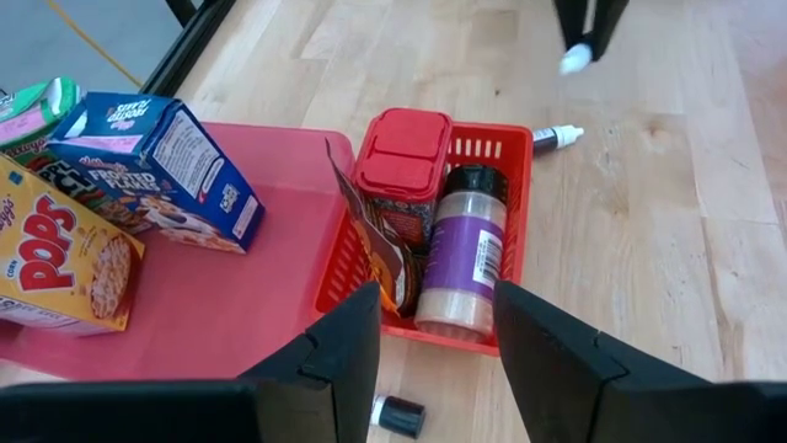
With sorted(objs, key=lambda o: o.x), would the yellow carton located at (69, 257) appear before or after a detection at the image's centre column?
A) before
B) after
A
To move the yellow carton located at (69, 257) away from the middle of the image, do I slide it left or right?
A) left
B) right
A
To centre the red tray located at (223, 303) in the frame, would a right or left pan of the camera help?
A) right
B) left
B
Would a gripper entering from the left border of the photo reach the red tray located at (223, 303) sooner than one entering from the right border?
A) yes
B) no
A
